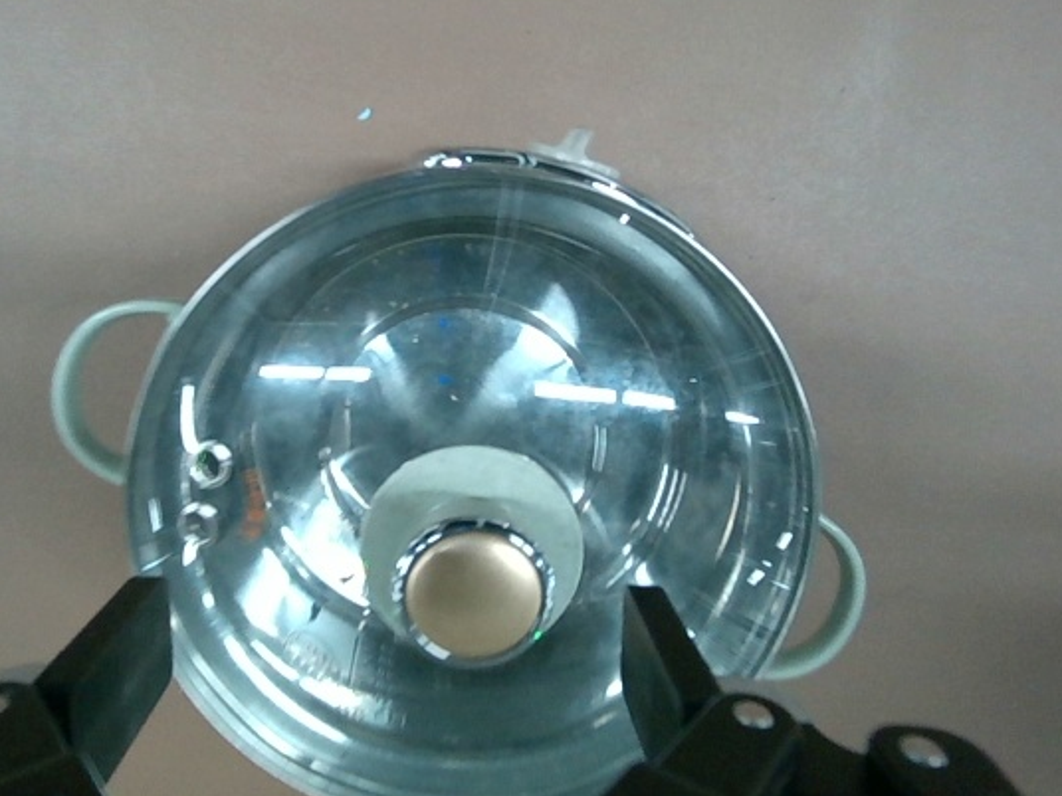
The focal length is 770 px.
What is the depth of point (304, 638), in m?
0.290
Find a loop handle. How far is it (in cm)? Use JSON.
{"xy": [96, 387], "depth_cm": 39.5}
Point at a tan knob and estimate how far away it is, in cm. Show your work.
Pixel: (474, 589)
Edges: (426, 549), (520, 643)
Span in the image = √((520 - 426)² + (643 - 549)²) = 133 px
Actual span ≈ 3.7 cm
Distance = focal length · actual span / span in the image = 770 · 3.7 / 133 = 21.4 cm
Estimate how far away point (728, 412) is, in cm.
27.6
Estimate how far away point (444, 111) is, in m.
0.375
